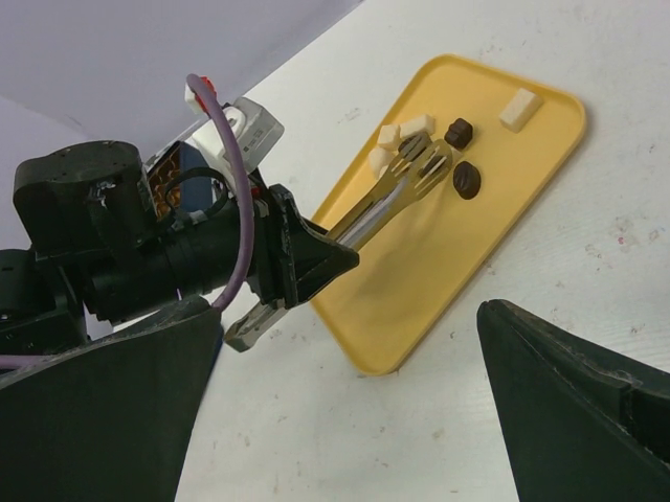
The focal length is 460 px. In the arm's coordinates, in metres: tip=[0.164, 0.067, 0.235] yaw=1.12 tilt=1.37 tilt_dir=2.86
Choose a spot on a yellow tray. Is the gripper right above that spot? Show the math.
Yellow tray: at (381, 305)
Where the gripper would land: (567, 387)
Error right in the picture ≈ -0.159 m
Error up in the picture ≈ 0.093 m
Picture right, in the arm's axes = (cos(yaw), sin(yaw)) = (cos(1.12), sin(1.12)) = (0.436, 0.900)
Picture up, in the arm's axes = (-sin(yaw), cos(yaw)) = (-0.900, 0.436)
Move = error right × picture right + error up × picture up = -0.159 × (0.436, 0.900) + 0.093 × (-0.900, 0.436) = (-0.153, -0.103) m
New position = tip + move = (0.164, 0.067) + (-0.153, -0.103) = (0.011, -0.036) m
Length of the move = √((-0.153)² + (-0.103)²) = 0.184 m
Lined up (within 0.02 m)? 0.184 ≥ 0.02, so no
